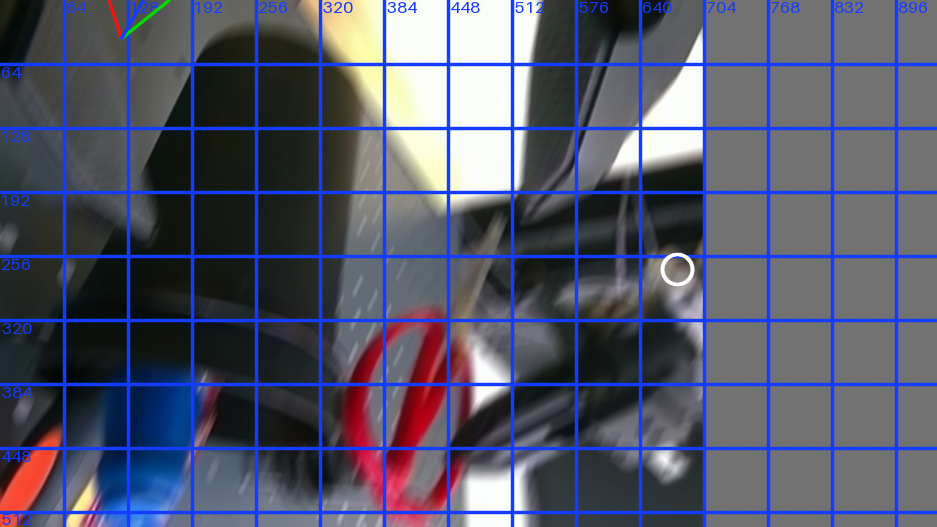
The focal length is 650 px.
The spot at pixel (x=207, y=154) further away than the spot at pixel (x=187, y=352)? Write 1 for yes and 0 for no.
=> 1
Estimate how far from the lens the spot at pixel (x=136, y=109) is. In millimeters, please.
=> 323 millimetres
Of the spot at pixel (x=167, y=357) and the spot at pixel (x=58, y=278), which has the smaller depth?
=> the spot at pixel (x=167, y=357)
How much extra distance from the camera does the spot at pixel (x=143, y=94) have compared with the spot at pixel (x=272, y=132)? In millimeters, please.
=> 57 millimetres
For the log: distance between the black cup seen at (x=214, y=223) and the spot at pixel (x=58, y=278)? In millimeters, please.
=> 78 millimetres
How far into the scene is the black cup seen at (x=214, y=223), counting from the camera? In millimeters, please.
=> 246 millimetres
